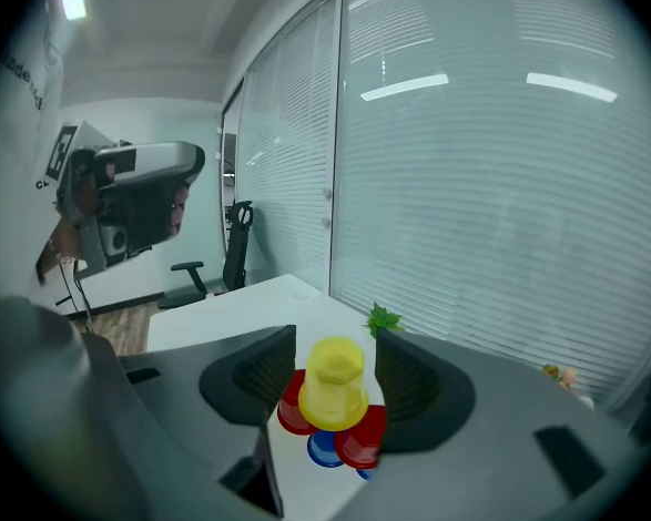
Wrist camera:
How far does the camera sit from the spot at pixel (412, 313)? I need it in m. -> 0.426 meters
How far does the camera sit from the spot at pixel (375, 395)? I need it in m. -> 0.276 meters
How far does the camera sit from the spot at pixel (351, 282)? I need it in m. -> 0.561 meters
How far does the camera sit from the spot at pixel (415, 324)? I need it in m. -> 0.423 meters
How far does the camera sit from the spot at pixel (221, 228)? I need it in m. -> 1.988 meters
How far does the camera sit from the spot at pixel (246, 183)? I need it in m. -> 1.064 meters
